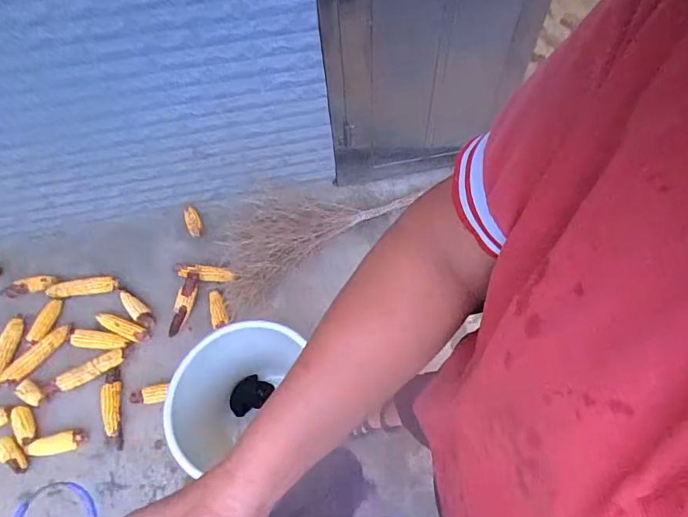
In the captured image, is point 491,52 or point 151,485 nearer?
point 151,485

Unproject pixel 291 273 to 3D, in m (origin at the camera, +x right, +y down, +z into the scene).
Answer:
(-0.159, 0.046, 1.433)

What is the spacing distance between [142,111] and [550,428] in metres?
1.191

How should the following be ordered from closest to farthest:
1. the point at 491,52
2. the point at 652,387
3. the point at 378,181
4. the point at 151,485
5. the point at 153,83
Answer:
the point at 652,387
the point at 153,83
the point at 151,485
the point at 491,52
the point at 378,181

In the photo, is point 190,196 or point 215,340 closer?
point 215,340

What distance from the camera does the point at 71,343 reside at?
1.357 metres

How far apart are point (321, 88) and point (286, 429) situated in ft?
3.317

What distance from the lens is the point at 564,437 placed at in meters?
0.191

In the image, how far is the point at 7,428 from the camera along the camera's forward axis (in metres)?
1.260

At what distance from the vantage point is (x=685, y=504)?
141 millimetres

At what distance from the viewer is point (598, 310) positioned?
179mm

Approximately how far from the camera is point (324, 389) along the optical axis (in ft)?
1.052

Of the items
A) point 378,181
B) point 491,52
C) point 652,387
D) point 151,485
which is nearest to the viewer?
point 652,387

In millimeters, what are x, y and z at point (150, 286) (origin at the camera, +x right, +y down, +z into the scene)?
(-572, 82, 1423)

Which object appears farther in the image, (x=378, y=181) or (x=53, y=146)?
(x=378, y=181)

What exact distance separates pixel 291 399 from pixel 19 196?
1.302 m

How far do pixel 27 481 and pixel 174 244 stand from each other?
732 mm

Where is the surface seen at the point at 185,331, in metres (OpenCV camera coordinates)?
(-0.462, 0.213, 1.399)

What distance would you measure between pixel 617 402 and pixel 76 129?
128.0 cm

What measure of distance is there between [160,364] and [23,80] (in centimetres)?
76.8

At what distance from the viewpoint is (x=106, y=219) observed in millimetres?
1440

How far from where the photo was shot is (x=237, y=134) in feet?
4.207

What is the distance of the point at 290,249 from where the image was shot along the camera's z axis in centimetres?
142.6
